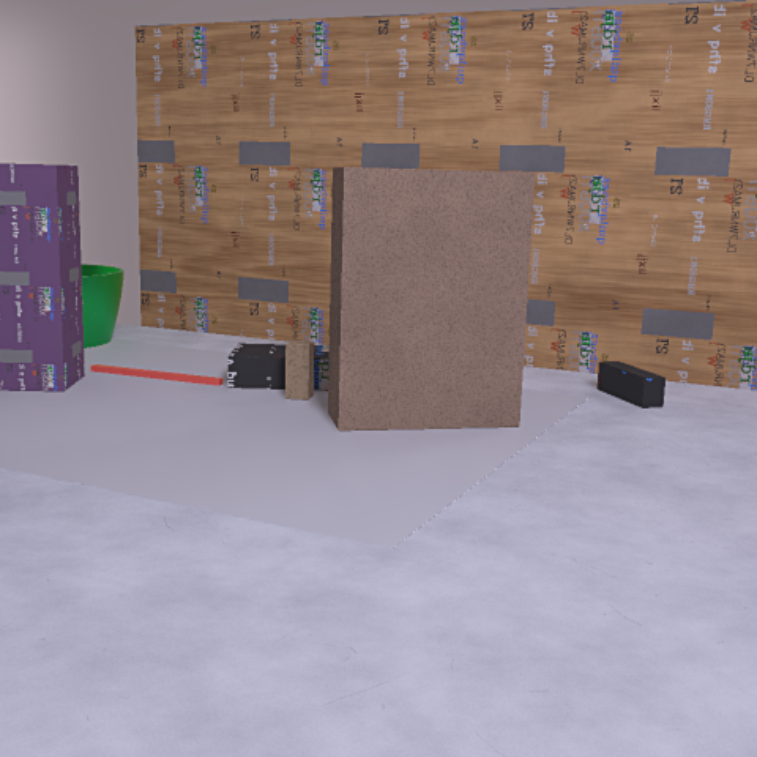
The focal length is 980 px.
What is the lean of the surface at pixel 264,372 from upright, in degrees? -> Approx. 0 deg
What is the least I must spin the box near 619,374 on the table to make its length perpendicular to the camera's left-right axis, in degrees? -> Approx. 18 deg
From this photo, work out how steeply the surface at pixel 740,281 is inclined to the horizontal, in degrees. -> Approx. 90 deg
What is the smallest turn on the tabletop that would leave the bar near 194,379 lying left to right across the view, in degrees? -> Approx. 20 deg
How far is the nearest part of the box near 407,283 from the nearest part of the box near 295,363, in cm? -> Approx. 5.2 centimetres
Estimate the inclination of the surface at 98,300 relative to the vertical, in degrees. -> Approx. 10 deg
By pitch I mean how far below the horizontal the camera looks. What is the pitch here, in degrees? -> Approx. 12 deg
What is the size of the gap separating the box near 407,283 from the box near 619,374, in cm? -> Approx. 13.9 centimetres
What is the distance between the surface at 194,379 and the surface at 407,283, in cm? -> Approx. 27.8 centimetres
